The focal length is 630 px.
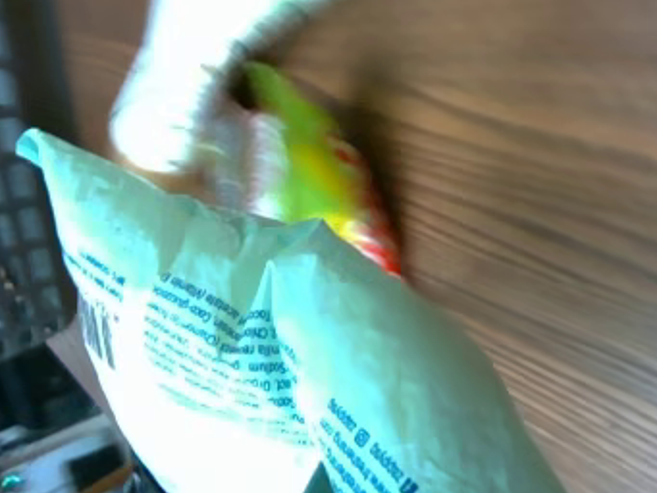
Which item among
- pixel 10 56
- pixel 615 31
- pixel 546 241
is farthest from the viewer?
pixel 10 56

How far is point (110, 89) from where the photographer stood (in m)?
0.471

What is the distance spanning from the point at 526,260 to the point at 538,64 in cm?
6.6

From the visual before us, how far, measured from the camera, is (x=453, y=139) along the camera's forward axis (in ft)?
0.745

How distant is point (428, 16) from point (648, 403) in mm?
152

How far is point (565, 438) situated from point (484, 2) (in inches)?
6.09

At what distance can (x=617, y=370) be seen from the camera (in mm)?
195

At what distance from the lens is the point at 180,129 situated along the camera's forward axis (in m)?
0.313

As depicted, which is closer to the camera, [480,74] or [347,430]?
[347,430]

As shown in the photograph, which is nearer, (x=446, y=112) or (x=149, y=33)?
(x=446, y=112)

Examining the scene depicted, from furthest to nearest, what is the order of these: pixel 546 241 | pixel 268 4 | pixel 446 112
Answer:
pixel 268 4, pixel 446 112, pixel 546 241

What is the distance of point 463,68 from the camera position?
216mm

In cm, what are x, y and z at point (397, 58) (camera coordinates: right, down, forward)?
(2.7, -7.2, 24.0)

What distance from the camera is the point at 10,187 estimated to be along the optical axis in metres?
0.520

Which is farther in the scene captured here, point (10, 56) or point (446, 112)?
point (10, 56)

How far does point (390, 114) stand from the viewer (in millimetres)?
251

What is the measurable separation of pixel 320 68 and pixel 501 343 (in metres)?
0.142

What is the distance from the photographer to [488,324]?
9.26 inches

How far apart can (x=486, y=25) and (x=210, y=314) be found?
0.152 meters

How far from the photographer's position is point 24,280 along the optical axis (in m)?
0.553

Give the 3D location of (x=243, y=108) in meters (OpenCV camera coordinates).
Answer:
(-0.037, -0.062, 0.290)

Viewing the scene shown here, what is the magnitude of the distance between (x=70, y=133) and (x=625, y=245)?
19.78 inches

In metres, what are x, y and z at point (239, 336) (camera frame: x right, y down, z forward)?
(-0.013, 0.014, 0.097)
